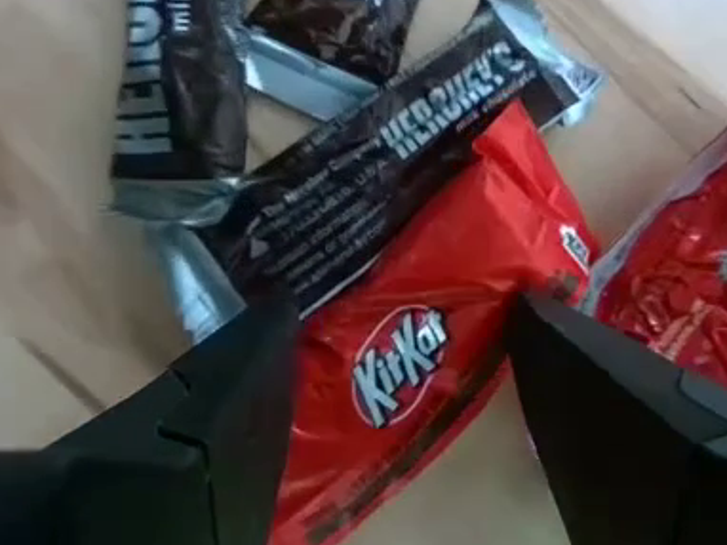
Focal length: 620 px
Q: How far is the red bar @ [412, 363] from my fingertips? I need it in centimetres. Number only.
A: 0.8
